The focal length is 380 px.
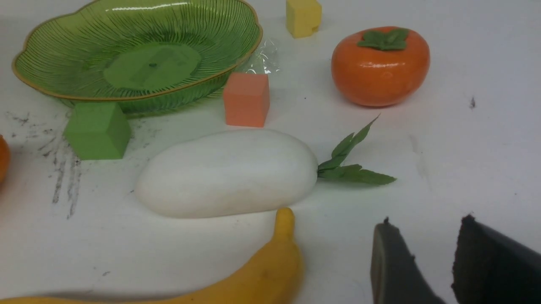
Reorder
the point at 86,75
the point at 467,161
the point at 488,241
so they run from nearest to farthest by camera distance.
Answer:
the point at 488,241
the point at 467,161
the point at 86,75

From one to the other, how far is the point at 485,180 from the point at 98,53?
1.376 ft

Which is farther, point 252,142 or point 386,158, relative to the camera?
point 386,158

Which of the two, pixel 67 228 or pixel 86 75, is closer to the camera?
pixel 67 228

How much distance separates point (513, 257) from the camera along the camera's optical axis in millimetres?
89

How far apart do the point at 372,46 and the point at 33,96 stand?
34.6 cm

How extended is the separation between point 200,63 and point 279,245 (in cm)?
26.6

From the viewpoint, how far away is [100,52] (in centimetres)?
44.7

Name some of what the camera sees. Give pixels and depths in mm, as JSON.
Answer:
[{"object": "banana", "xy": [253, 278], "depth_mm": 218}, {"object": "radish", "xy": [228, 172], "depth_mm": 259}, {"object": "persimmon", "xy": [381, 65], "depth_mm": 326}]

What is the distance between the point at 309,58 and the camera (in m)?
0.443

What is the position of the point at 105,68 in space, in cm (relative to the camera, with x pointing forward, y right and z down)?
(42.9, -19.3, -10.1)

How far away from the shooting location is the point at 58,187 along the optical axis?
1.009 ft

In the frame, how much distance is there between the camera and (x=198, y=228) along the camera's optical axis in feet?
0.904

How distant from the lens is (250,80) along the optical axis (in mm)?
349

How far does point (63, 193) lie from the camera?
30.3cm

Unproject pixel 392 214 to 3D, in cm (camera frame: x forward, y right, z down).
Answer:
(27.8, 8.2, 4.0)

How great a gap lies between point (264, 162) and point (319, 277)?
8.3cm

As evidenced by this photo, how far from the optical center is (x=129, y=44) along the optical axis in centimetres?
46.4
